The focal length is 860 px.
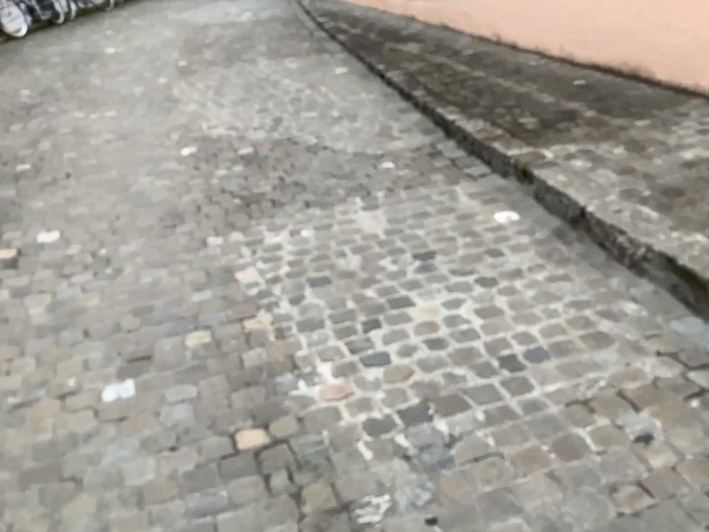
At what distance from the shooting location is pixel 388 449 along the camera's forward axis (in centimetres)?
223

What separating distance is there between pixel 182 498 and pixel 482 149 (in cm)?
268

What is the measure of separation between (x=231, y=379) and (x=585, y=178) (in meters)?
1.72

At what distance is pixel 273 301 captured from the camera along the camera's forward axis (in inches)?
120

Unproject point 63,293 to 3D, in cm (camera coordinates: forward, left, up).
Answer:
(328, 111, -10)

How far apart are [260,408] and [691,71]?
306cm

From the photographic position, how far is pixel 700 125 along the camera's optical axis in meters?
3.96

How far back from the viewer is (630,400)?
7.60ft

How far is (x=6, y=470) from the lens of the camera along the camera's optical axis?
2.32 metres

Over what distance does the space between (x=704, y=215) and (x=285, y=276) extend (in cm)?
152

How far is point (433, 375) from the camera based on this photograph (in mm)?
2518

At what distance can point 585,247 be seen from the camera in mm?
3209

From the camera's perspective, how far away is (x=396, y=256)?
3.30 meters

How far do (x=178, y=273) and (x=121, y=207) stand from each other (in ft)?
2.99

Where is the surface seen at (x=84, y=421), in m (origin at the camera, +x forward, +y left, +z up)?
(2.49, 0.78, -0.44)

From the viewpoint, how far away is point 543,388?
2.41m

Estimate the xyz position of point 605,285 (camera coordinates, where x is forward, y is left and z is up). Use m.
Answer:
(2.92, -0.85, -0.06)

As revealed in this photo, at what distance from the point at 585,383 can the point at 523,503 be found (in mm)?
520
